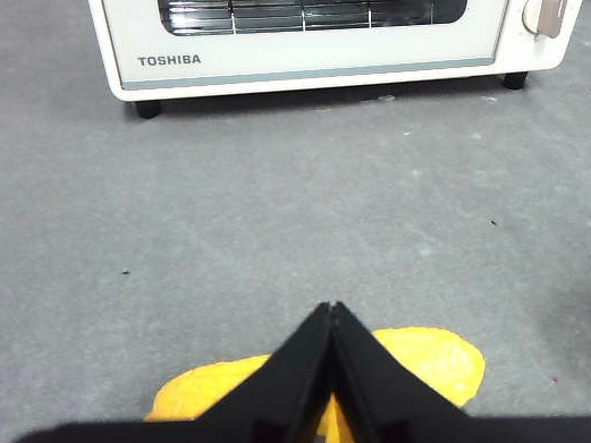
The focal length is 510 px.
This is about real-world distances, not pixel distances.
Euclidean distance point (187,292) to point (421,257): 13.1 cm
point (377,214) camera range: 32.3 cm
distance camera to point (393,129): 40.2 cm
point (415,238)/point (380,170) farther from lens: Point (380,170)
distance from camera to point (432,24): 38.7 cm
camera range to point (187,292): 27.4 cm
